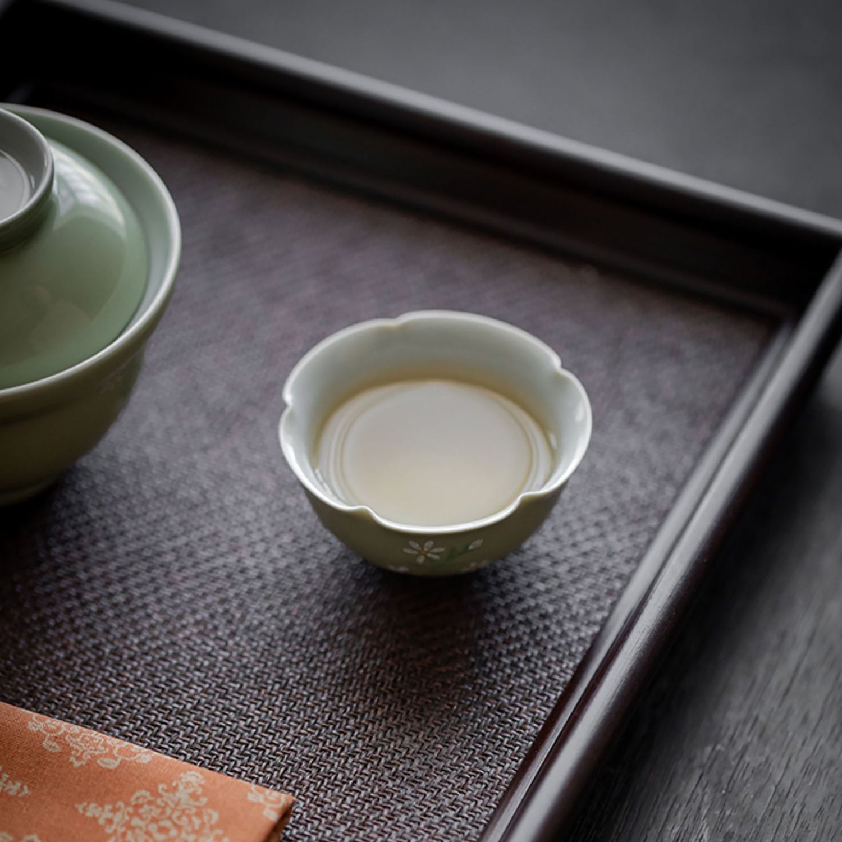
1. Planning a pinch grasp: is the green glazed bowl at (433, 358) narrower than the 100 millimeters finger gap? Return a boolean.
True
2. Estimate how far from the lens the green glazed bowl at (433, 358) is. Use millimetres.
395
